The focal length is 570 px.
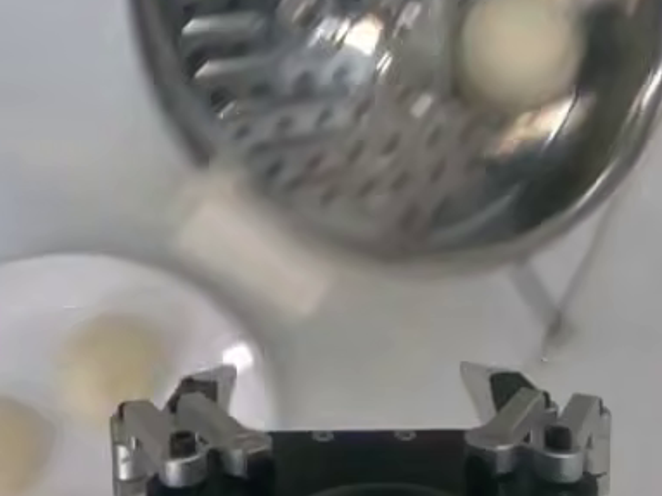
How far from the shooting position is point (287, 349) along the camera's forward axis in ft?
1.604

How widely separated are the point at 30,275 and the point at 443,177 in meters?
0.297

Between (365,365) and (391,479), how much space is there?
14.53 inches

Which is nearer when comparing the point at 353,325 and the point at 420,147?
the point at 420,147

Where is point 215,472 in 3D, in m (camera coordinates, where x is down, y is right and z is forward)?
(0.059, -0.030, 0.149)

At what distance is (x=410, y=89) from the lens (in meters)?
0.348

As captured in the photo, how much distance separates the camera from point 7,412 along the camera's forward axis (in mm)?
422

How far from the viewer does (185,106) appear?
301mm

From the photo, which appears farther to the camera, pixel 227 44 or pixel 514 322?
pixel 514 322

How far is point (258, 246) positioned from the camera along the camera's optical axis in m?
0.472

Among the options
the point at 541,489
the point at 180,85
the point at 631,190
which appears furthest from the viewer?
the point at 631,190

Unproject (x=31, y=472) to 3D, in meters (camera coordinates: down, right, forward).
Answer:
(0.173, -0.231, 0.433)

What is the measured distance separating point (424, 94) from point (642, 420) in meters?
0.462

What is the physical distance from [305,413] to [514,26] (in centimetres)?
34.6

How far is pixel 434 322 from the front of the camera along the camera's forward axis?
52.9 centimetres

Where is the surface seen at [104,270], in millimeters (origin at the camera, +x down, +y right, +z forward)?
(16, -166, 415)

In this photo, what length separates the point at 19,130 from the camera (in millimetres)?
411

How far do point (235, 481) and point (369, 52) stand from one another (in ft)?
0.864

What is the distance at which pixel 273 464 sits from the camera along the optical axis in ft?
0.500

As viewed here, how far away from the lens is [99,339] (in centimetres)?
43.3

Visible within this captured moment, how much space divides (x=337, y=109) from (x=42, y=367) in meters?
0.295

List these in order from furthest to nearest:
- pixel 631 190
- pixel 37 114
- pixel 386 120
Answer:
1. pixel 631 190
2. pixel 37 114
3. pixel 386 120

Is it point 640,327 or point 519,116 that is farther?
point 640,327
